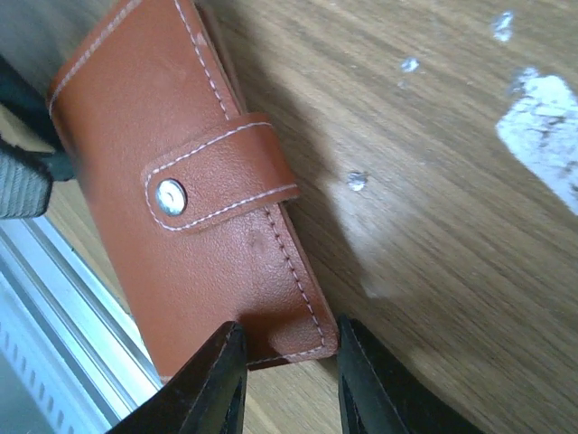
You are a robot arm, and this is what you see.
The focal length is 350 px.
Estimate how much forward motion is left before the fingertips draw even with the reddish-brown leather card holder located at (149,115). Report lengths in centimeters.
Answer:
About 2.5 centimeters, forward only.
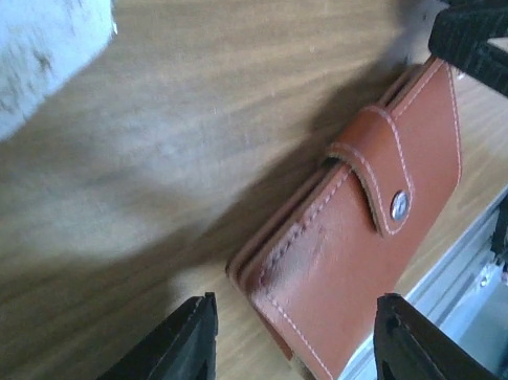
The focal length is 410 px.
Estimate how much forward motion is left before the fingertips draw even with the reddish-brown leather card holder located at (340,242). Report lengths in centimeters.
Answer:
About 2.8 centimeters, forward only.
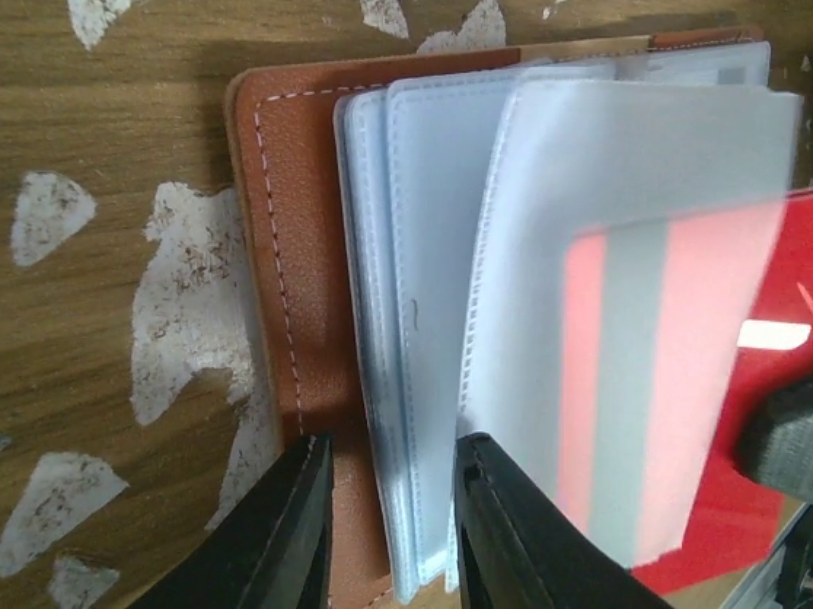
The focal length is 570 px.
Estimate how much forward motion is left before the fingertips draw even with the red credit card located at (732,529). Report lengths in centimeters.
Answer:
About 1.1 centimeters, forward only.
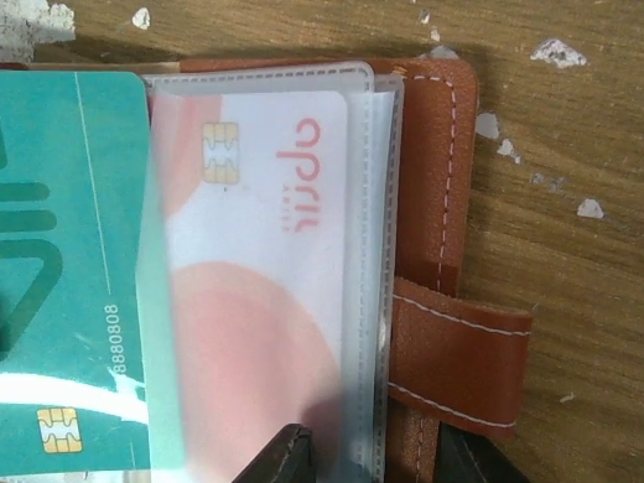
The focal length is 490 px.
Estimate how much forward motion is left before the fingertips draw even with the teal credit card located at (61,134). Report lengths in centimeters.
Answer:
About 2.3 centimeters, forward only.
